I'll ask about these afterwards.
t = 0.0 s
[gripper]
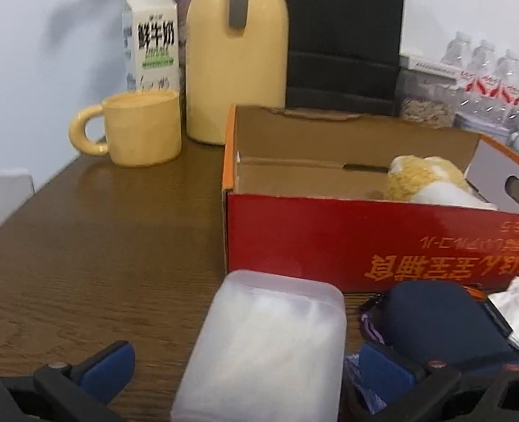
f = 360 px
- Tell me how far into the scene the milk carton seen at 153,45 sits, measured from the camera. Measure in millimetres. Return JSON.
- {"result_mm": 486}
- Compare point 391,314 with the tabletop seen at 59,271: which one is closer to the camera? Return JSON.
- {"result": "point 391,314"}
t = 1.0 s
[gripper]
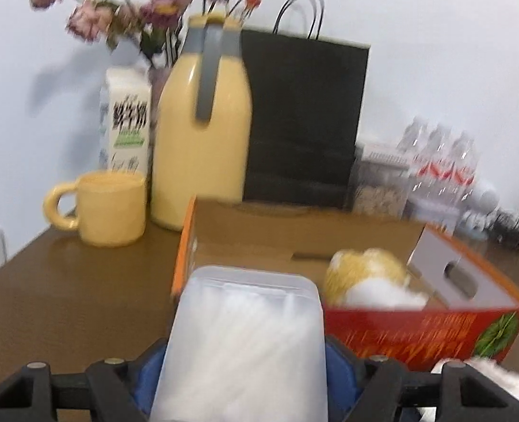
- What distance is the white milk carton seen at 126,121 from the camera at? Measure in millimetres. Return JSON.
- {"result_mm": 538}
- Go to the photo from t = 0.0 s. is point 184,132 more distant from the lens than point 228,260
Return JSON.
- {"result": true}
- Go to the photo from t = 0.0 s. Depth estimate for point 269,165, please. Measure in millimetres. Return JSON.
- {"result_mm": 407}
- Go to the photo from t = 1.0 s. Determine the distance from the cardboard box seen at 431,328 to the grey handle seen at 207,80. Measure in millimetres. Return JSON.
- {"result_mm": 358}
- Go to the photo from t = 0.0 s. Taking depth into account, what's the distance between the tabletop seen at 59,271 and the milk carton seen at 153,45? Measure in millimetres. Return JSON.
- {"result_mm": 392}
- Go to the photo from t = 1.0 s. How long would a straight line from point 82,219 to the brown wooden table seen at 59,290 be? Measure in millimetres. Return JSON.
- {"result_mm": 126}
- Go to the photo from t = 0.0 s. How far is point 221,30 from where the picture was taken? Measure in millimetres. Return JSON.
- {"result_mm": 393}
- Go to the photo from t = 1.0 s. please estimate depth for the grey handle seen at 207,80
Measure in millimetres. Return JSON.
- {"result_mm": 412}
